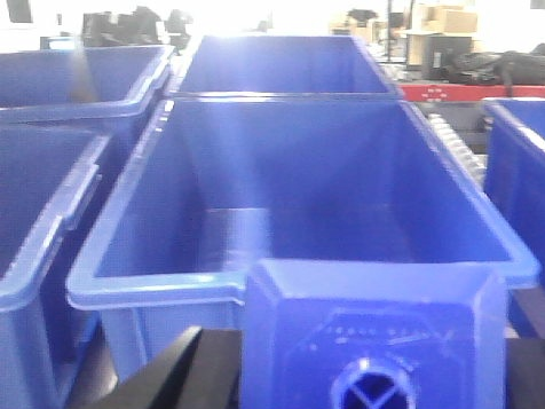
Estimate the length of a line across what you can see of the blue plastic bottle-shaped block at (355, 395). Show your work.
Physical size ≈ 4.3 cm
Opposite edges: (241, 393), (504, 399)
Size in the image = sqrt((504 - 241)^2 + (399 - 393)^2) = 263 px
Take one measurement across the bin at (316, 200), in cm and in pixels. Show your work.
Physical size ≈ 37.8 cm
Opposite edges: (79, 255), (460, 168)
Size in the image = sqrt((460 - 79)^2 + (255 - 168)^2) = 391 px
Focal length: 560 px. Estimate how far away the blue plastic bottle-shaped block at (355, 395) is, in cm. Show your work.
Distance from the camera = focal length * physical size / size in the image = 560 * 4.3 / 263 = 9.2 cm
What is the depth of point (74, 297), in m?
0.381
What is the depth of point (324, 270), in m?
0.097
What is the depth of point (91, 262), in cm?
42.1
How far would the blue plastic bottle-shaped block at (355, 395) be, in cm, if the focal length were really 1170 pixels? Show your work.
Distance from the camera = focal length * physical size / size in the image = 1170 * 4.3 / 263 = 19.1 cm
